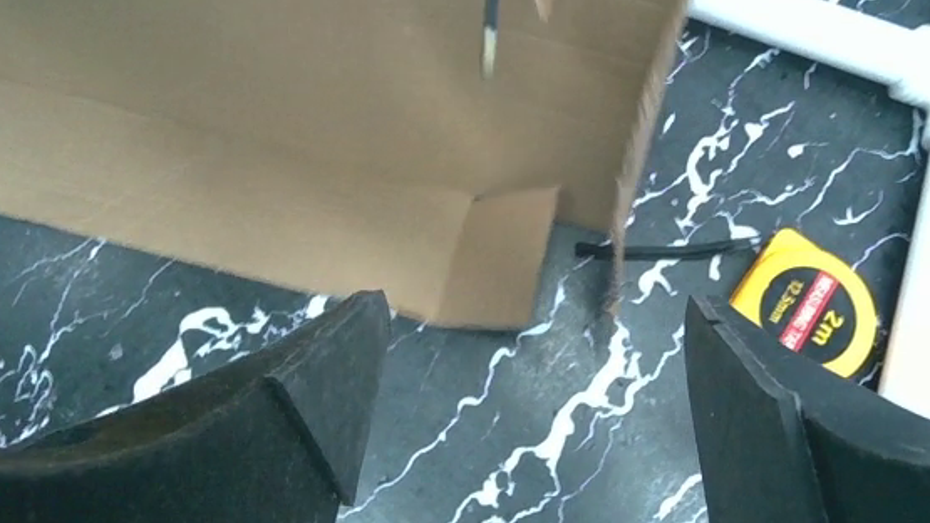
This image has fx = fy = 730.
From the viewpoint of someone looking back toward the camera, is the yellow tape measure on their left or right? Left.
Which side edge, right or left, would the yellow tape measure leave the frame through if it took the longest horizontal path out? Left.
